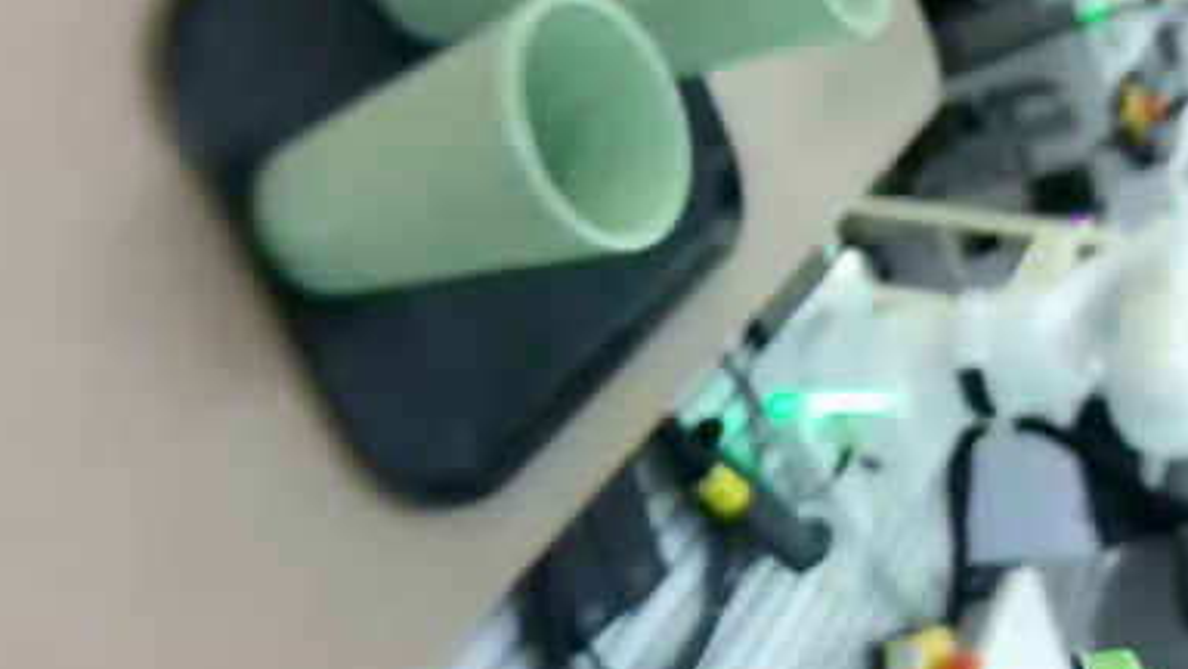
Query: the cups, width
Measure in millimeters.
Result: 78 millimetres
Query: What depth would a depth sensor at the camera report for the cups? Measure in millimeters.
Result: 334 millimetres
